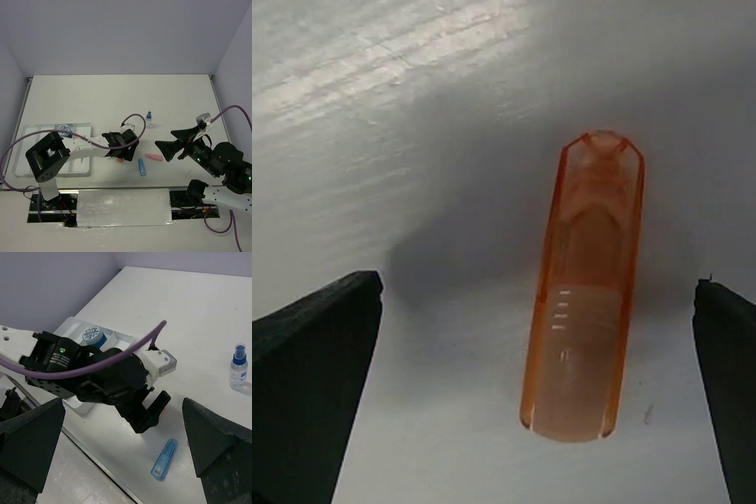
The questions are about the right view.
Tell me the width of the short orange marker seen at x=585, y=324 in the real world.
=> around 24 millimeters
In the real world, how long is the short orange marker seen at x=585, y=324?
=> around 85 millimeters
